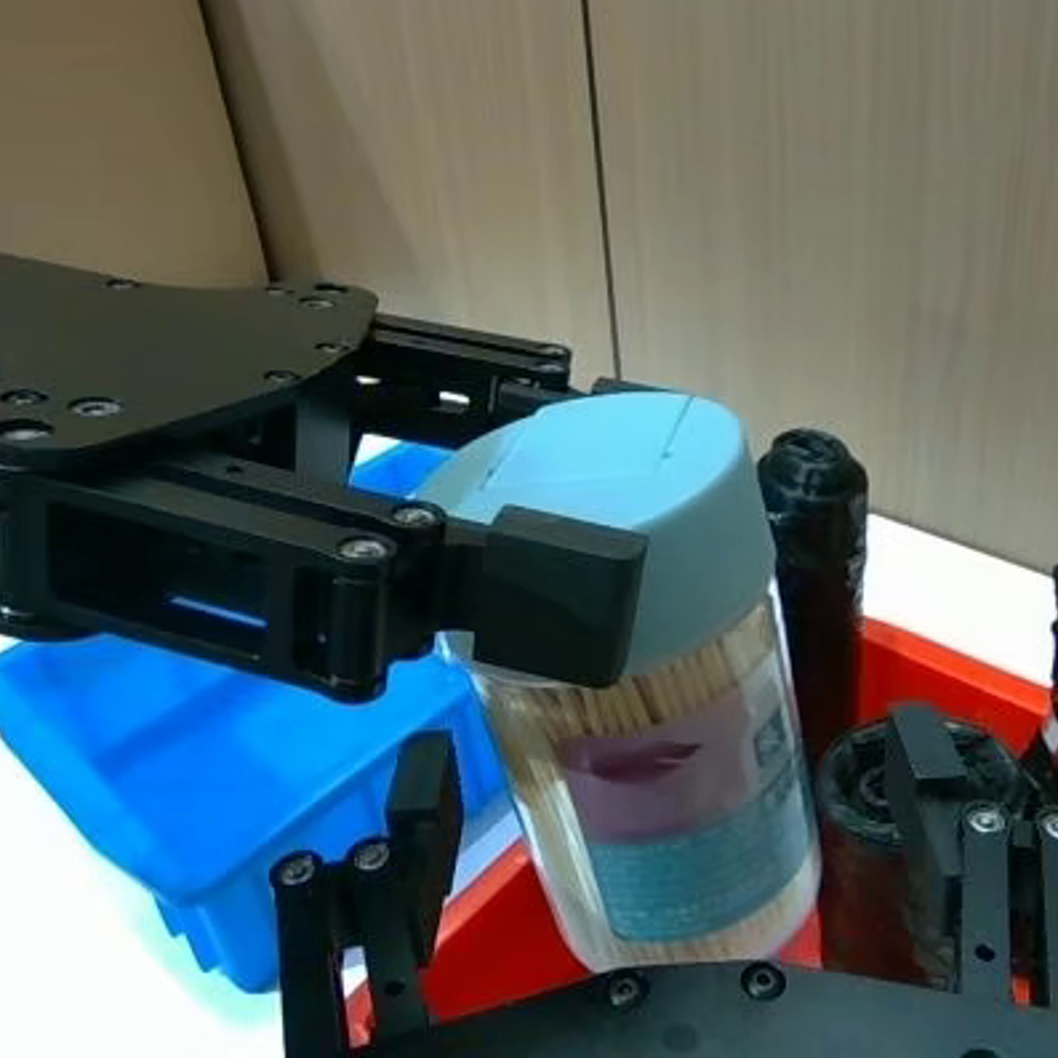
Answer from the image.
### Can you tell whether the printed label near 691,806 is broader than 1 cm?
yes

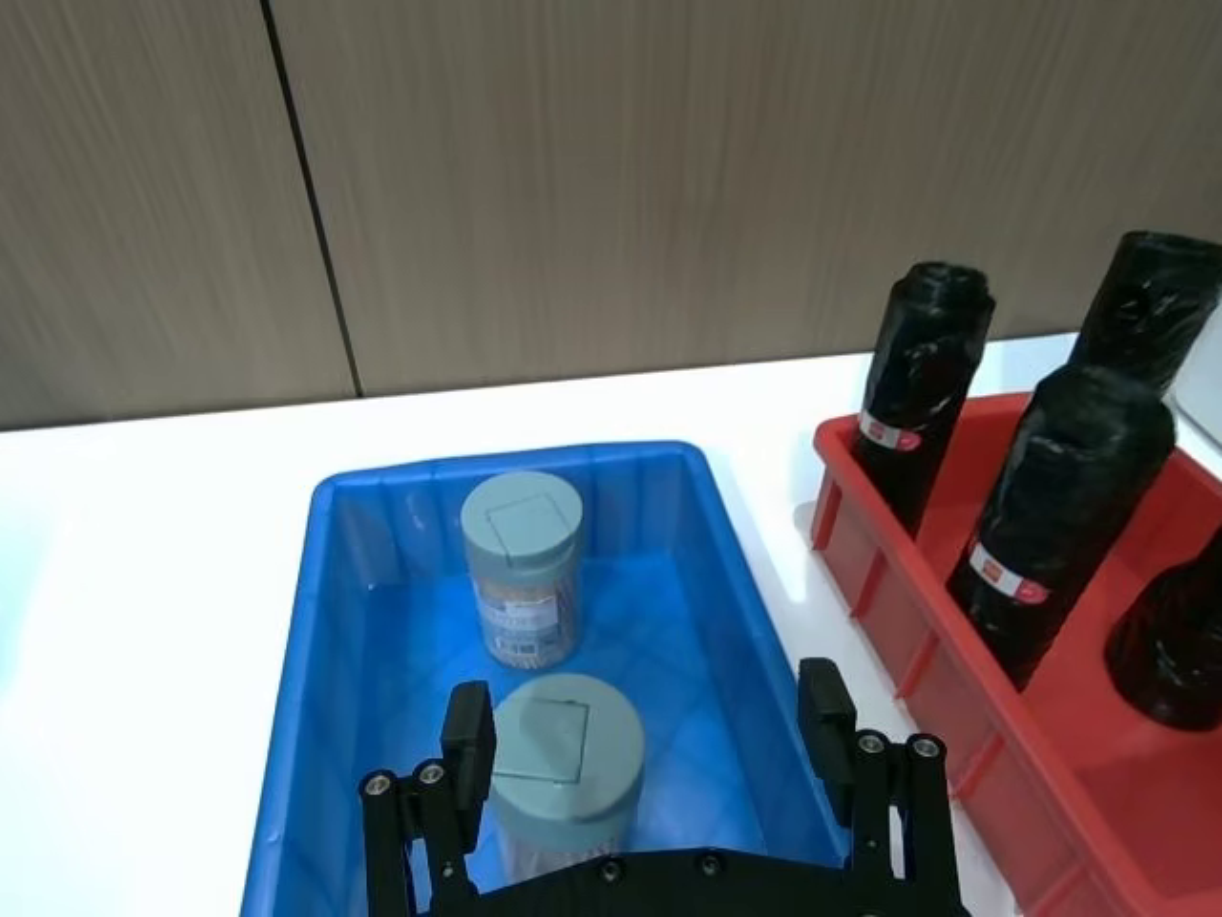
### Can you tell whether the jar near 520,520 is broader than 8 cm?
no

